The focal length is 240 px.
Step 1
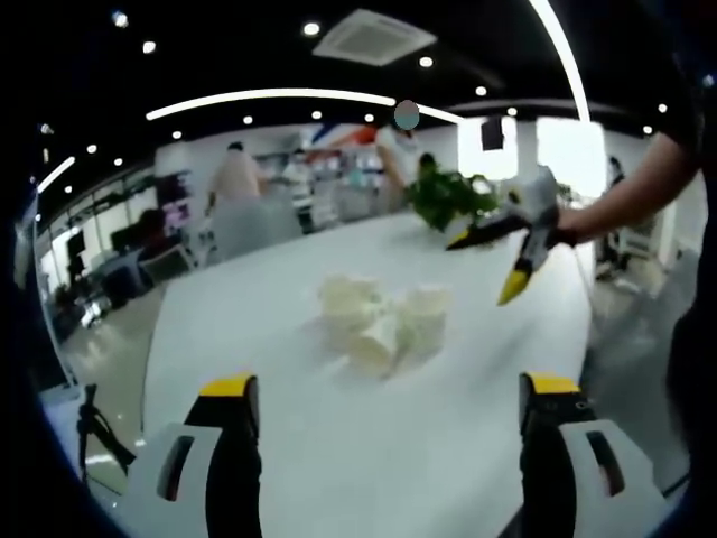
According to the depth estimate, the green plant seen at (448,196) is 30.4 inches from the camera.
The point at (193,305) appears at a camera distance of 22.1 inches.
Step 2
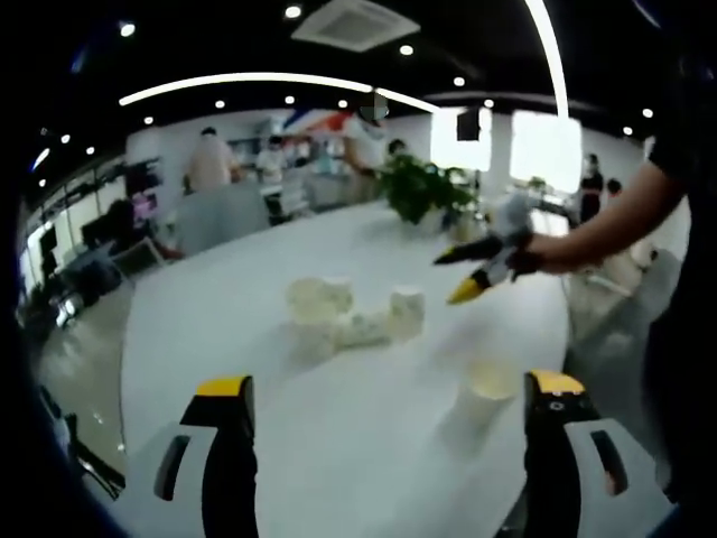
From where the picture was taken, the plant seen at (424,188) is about 29.6 inches away.
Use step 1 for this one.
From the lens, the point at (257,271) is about 30.4 inches away.
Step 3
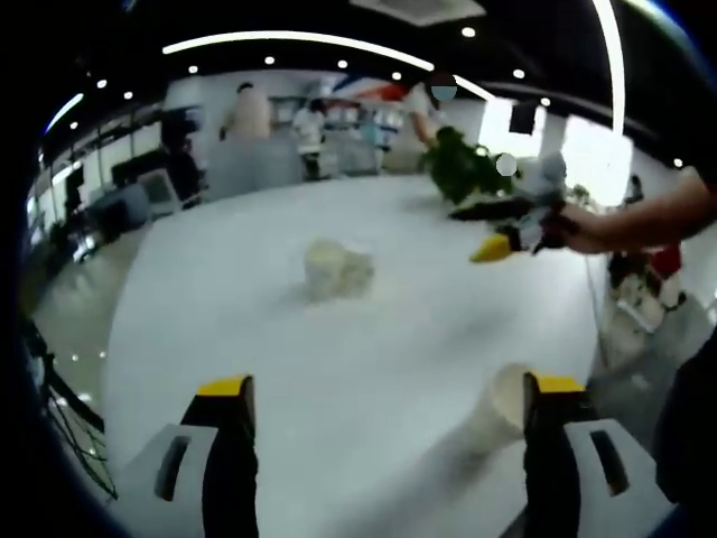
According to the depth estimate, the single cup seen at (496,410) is 5.8 inches from the camera.
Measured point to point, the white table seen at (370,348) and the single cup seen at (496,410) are 7.8 inches apart.
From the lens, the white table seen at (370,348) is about 12.4 inches away.
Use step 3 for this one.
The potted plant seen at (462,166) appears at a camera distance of 25.9 inches.
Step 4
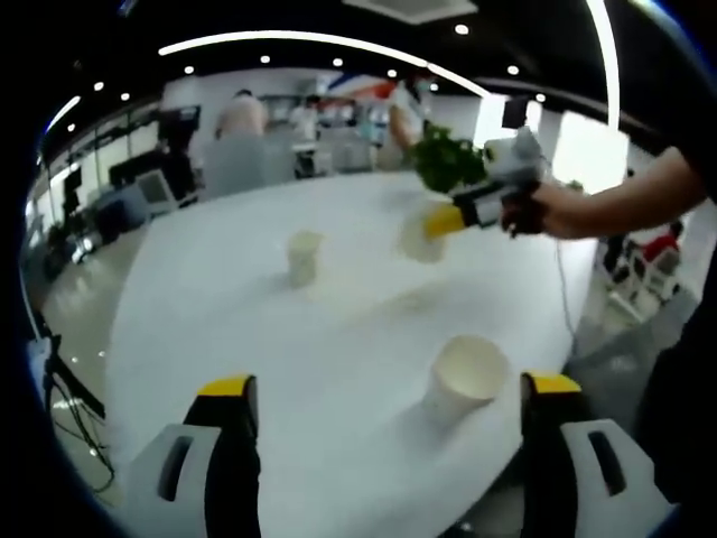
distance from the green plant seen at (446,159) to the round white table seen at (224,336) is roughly 29.5 inches
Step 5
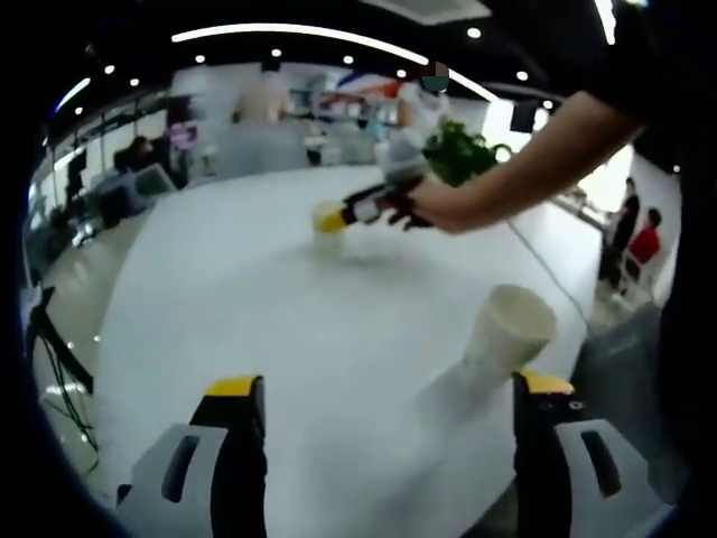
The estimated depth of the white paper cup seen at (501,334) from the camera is 6.7 inches.
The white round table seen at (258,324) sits 10.4 inches from the camera.
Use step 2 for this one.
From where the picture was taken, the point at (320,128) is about 185.4 inches away.
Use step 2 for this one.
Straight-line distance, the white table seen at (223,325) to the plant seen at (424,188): 27.7 inches.
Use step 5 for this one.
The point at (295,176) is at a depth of 34.8 inches.
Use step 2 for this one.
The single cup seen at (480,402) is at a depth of 8.3 inches.
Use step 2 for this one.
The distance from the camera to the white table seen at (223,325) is 16.6 inches.
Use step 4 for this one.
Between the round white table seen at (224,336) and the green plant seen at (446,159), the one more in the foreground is the round white table.
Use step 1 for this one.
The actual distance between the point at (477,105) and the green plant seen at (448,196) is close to 189.9 inches.
